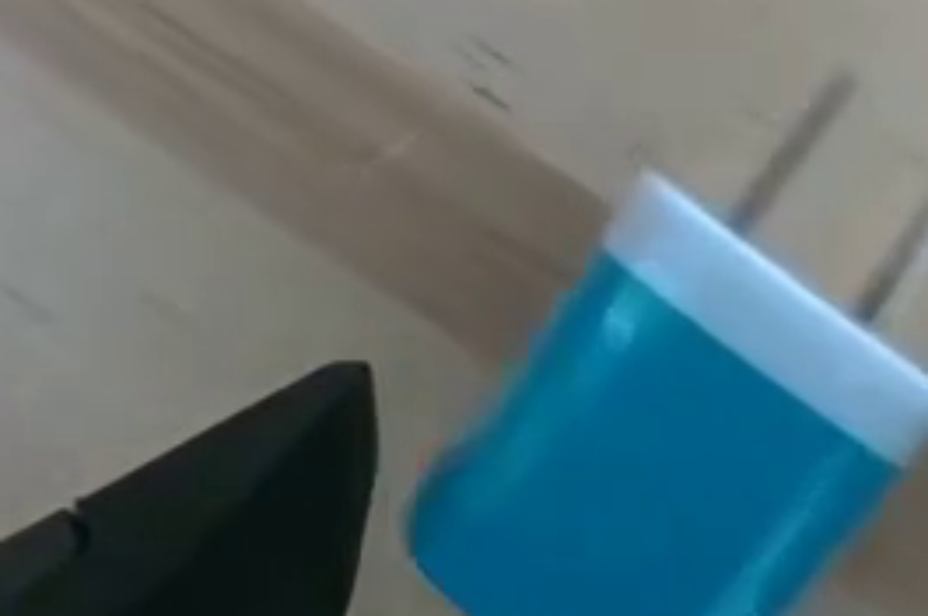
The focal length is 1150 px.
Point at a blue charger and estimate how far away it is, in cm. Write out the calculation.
Location: (660, 484)
Endpoints: (572, 289), (876, 503)
Apparent size = √((876 - 572)² + (503 - 289)²) = 372 px
Physical size ≈ 3.1 cm
Distance = focal length × physical size / apparent size = 1150 × 3.1 / 372 = 9.6 cm
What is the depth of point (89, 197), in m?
0.118
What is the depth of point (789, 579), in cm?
9.4
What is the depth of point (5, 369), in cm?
11.9
